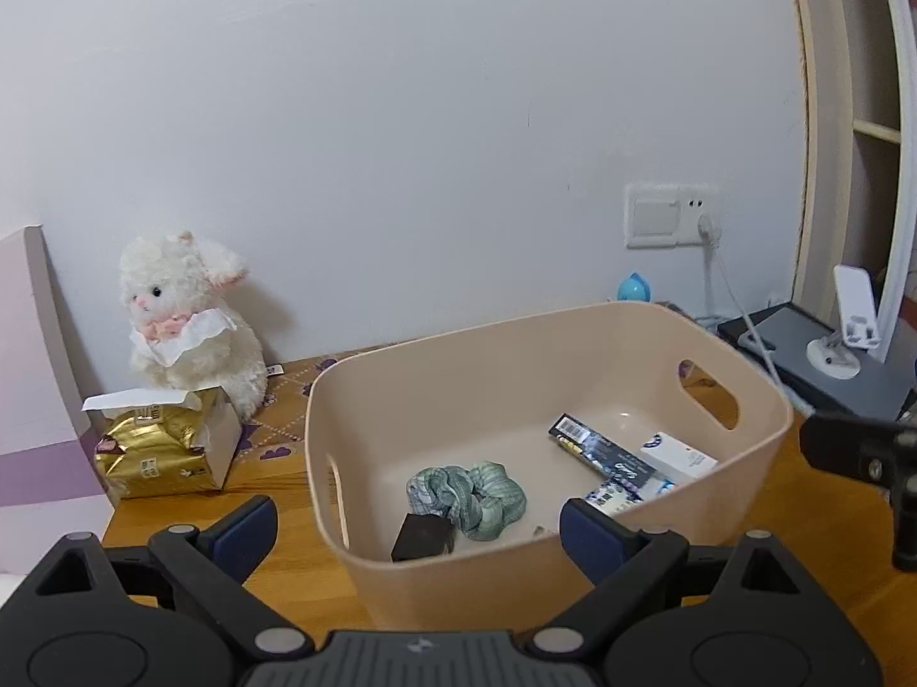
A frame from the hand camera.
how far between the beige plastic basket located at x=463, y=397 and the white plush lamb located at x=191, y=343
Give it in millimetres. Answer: around 284 mm
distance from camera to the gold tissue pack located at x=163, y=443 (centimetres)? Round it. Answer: around 41 cm
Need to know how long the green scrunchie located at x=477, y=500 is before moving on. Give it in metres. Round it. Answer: around 0.09 m
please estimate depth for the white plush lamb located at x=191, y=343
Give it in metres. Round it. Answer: around 0.45 m
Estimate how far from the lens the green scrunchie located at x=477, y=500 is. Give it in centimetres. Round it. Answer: around 35 cm
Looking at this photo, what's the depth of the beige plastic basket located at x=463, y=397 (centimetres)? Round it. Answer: around 40 cm
